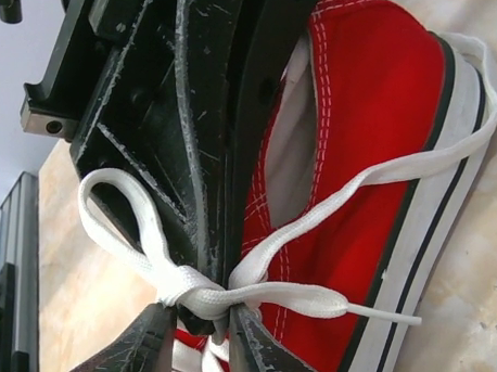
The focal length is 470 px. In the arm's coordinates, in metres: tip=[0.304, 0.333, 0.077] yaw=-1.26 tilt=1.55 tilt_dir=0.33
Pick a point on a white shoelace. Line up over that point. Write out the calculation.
White shoelace: at (188, 290)
Spot straight below the gripper: (197, 311)
Gap right in the picture ≈ 0.013 m
Gap up in the picture ≈ -0.005 m, after correcting for the viewing angle (in raw pixels, the point is above the landing spot)
Picture right, in the arm's axes = (cos(yaw), sin(yaw)) = (cos(-1.26), sin(-1.26)) = (0.306, -0.952)
Picture up, in the arm's axes = (-sin(yaw), cos(yaw)) = (0.952, 0.306)
Move = gap right × picture right + gap up × picture up = 0.013 × (0.306, -0.952) + (-0.005) × (0.952, 0.306) = (-0.001, -0.014) m
Target = tip + move = (0.304, 0.333) + (-0.001, -0.014) = (0.303, 0.319) m
Distance to move = √((-0.001)² + (-0.014)²) = 0.014 m
Lined up before the move (within 0.02 m)? 0.014 < 0.02, so yes
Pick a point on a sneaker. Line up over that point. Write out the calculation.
Sneaker: at (383, 92)
Spot straight below the gripper: (197, 311)
Gap right in the picture ≈ 0.072 m
Gap up in the picture ≈ 0.060 m
Picture right, in the arm's axes = (cos(yaw), sin(yaw)) = (cos(-1.26), sin(-1.26)) = (0.306, -0.952)
Picture up, in the arm's axes = (-sin(yaw), cos(yaw)) = (0.952, 0.306)
Move = gap right × picture right + gap up × picture up = 0.072 × (0.306, -0.952) + 0.060 × (0.952, 0.306) = (0.079, -0.050) m
Target = tip + move = (0.304, 0.333) + (0.079, -0.050) = (0.383, 0.283) m
Distance to move = √(0.079² + (-0.050)²) = 0.093 m
Lined up before the move (within 0.02 m)? 0.093 ≥ 0.02, so no
